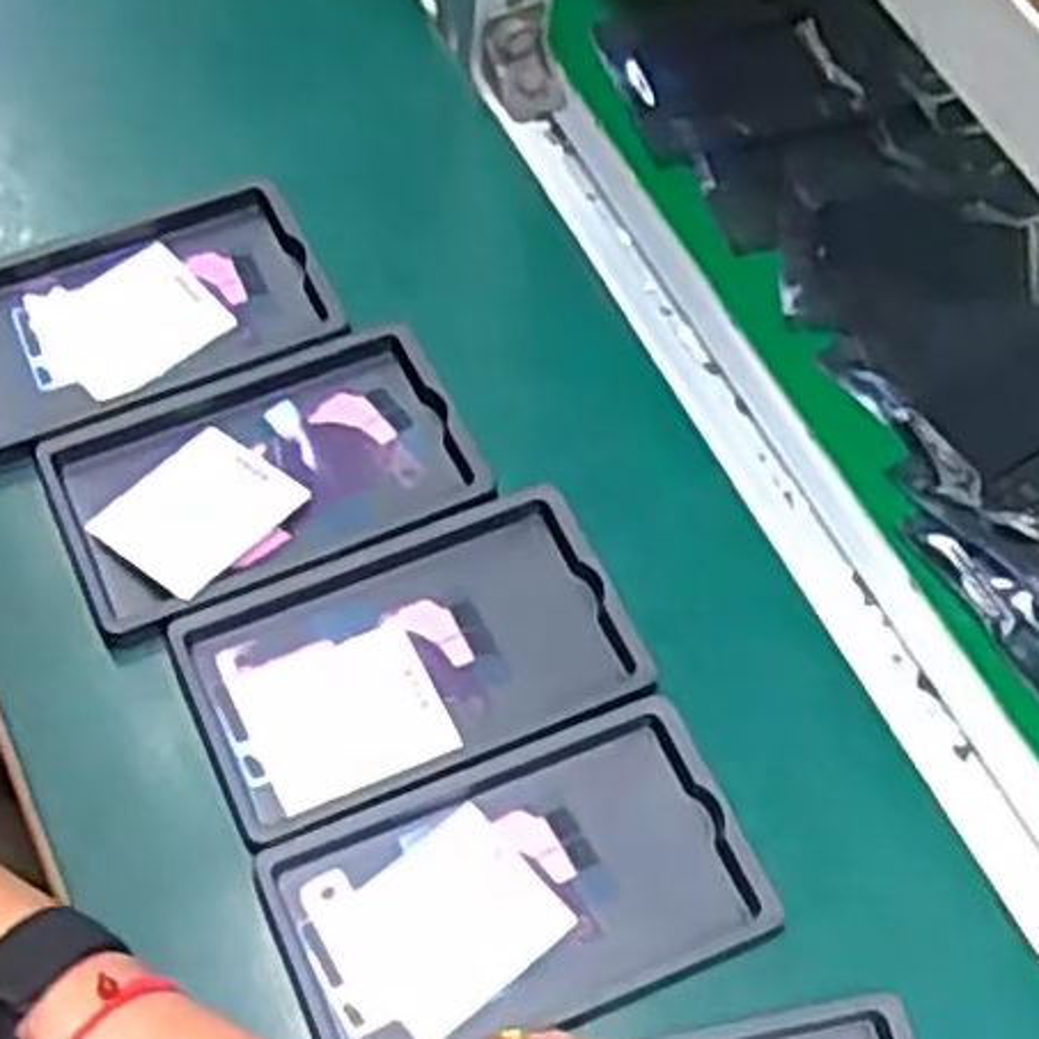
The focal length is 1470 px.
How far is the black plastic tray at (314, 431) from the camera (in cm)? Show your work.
Edge pixels: (66, 552), (450, 402)
True span ≈ 16.1 cm
Apparent span = √((450 − 66)² + (552 − 402)²) = 412 px
Distance from the camera = focal length × true span ÷ apparent span = 1470 × 16.1 ÷ 412 = 57.4 cm
